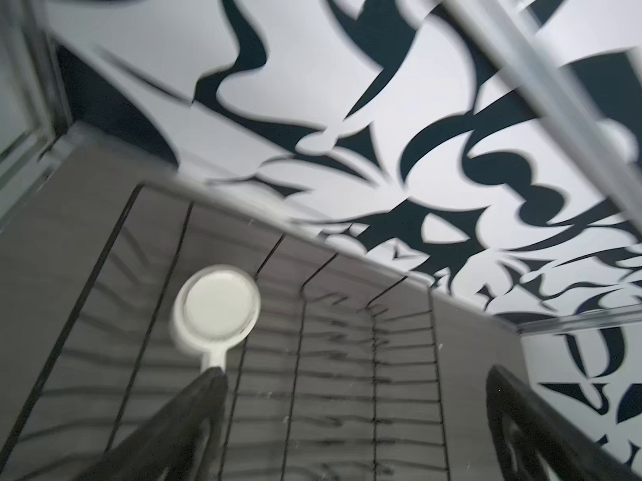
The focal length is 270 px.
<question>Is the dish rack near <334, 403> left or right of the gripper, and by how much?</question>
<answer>2.6 cm to the left</answer>
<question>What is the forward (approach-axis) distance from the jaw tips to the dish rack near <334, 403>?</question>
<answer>19.8 cm</answer>
